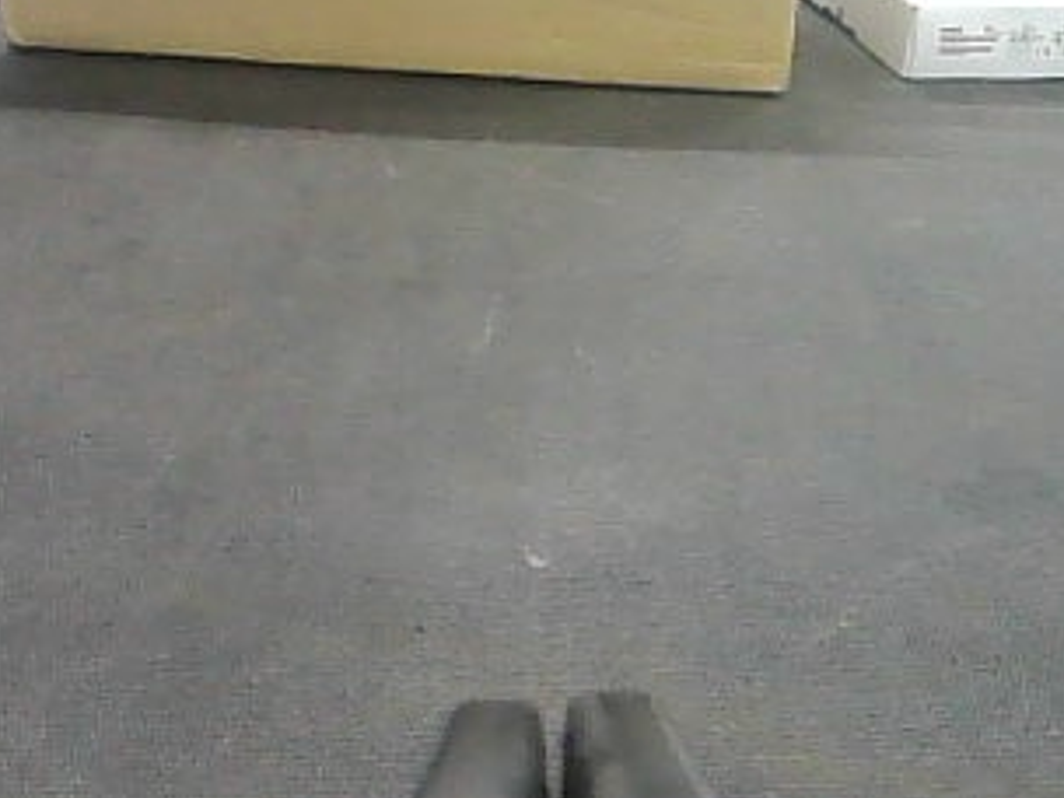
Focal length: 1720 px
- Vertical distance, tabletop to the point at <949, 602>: 0.0 inches
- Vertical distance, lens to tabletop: 9.7 inches
